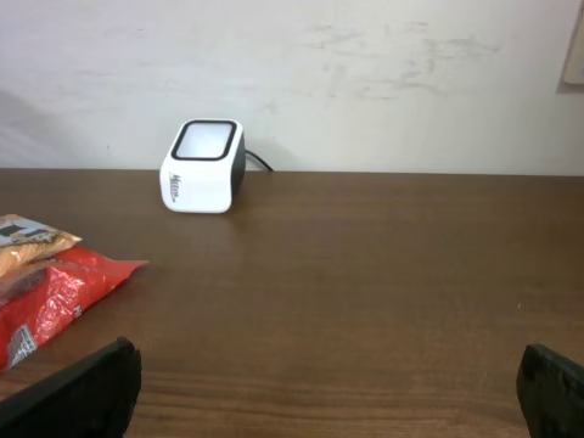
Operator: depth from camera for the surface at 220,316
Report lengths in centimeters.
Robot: 35.3 centimeters
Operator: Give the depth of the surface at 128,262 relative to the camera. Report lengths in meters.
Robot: 0.393 meters
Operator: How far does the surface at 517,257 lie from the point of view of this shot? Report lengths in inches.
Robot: 16.1 inches
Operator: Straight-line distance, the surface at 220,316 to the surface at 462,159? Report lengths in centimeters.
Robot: 45.3 centimeters
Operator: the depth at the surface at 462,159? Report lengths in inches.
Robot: 23.7 inches
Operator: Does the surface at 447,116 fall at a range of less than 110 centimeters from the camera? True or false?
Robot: True
